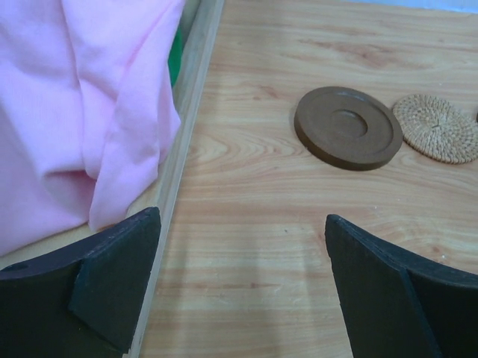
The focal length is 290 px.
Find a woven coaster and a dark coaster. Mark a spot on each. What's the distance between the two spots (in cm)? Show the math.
Woven coaster: pixel (437, 130), depth ~ 30.9 cm
Dark coaster: pixel (342, 124), depth ~ 29.8 cm
Gap in the image plane ~ 10.6 cm
Depth gap = 30.9 - 29.8 = 1.1 cm
Straight-line distance = sqrt(gap in the image plane**2 + depth gap**2) = sqrt(10.6**2 + 1.1**2) = 10.7 cm
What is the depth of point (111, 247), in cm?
9.6
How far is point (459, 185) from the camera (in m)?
0.28
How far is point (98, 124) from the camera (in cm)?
16.4
